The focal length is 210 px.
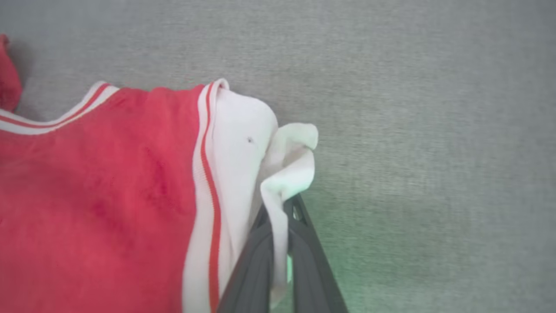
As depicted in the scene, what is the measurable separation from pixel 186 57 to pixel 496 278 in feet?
0.790

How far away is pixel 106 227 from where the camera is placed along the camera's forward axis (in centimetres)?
11.5

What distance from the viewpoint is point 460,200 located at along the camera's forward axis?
0.411 feet

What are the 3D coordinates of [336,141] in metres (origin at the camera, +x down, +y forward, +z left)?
(-0.009, 0.136, -0.037)

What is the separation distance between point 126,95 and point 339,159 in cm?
14.4

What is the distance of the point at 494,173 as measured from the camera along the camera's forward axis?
12.9 centimetres

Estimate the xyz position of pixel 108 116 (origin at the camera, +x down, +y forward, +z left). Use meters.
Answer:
(-0.025, 0.133, 0.107)

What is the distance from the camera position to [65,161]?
4.92 inches

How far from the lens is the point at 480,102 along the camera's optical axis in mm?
143

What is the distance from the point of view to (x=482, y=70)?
0.495 feet

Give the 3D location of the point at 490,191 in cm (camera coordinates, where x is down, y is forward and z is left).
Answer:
(2.2, 12.7, -12.9)

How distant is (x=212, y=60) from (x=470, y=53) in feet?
0.628

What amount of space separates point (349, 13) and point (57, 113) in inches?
9.06

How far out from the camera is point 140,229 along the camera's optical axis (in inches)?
4.57

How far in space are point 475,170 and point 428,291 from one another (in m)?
0.078

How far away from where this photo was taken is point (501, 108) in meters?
0.142

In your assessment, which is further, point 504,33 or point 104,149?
point 504,33

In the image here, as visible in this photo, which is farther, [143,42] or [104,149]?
[143,42]

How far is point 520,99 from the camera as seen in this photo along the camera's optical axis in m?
0.145

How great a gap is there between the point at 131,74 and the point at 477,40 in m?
0.263

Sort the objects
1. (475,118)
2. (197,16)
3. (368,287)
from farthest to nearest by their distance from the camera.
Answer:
(197,16)
(475,118)
(368,287)

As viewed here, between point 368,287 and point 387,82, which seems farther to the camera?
point 387,82

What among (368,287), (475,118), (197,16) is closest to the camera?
(368,287)
